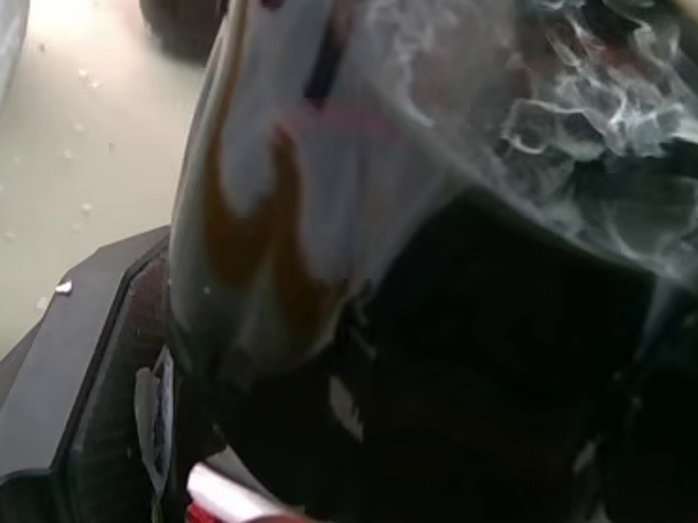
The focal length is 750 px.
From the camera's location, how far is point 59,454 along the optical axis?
0.06 metres

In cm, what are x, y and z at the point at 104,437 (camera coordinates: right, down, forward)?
(-2.1, 1.5, 6.5)

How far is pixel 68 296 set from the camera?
2.89 inches

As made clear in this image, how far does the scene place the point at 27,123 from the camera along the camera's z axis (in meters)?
0.23

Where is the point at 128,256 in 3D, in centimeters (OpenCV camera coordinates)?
(-2.3, -0.1, 7.7)

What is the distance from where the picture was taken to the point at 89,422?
63mm

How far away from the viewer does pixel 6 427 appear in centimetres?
6.2

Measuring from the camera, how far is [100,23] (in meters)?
0.27

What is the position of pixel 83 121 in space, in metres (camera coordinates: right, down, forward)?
(-0.086, -0.045, 0.234)

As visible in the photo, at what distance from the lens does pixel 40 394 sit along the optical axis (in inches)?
2.54

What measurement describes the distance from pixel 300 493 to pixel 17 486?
2.2 cm

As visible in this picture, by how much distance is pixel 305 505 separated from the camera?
0.06m

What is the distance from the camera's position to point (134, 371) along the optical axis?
0.230 feet
